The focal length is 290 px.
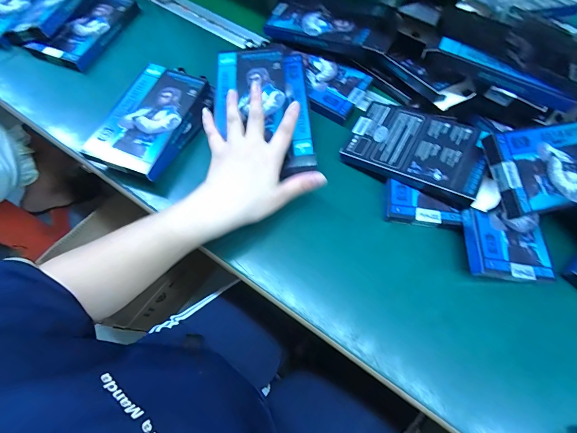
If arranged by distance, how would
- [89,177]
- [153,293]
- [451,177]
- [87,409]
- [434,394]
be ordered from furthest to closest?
[89,177], [153,293], [451,177], [434,394], [87,409]

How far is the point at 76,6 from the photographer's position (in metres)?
0.472

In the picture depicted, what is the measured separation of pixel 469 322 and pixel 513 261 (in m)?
0.082

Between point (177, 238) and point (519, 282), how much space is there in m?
0.378

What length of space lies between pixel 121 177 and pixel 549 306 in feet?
1.827

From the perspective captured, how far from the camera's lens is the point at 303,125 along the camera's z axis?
1.278 feet

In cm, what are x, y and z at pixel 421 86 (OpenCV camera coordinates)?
(18.4, -17.9, 40.6)

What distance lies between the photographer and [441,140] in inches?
14.24

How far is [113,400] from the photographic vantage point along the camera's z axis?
0.203 meters

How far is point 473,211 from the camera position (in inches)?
13.41

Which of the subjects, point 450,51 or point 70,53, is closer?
point 450,51

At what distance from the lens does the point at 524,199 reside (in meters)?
0.307

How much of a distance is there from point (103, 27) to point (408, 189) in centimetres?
53.5

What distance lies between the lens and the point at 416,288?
33.5 centimetres

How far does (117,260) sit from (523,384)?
0.440m

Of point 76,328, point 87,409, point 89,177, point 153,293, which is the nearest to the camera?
point 87,409

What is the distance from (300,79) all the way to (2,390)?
1.394ft

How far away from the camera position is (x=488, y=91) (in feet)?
1.193

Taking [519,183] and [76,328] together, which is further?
[519,183]

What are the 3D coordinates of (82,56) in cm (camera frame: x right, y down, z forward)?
(-31.9, -24.9, 45.6)

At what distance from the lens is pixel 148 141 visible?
36.9cm

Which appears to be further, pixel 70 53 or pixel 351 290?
pixel 70 53

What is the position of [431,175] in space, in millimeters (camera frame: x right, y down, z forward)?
(168, -48, 346)
